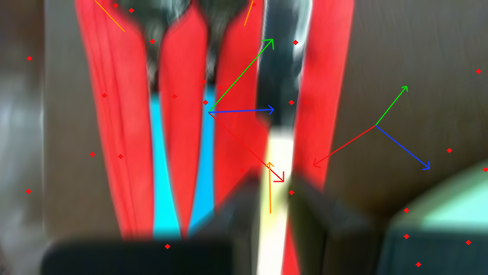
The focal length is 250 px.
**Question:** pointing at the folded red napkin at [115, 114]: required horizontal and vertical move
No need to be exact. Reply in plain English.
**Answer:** To aim the arm at the folded red napkin at [115, 114], jog it 8 centimetres to the left and 2 centimetres up.

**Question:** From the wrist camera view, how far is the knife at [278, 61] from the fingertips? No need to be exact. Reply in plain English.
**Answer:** The knife at [278, 61] lies roughly 5 centimetres from the fingertips.

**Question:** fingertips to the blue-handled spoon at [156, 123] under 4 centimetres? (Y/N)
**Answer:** N.

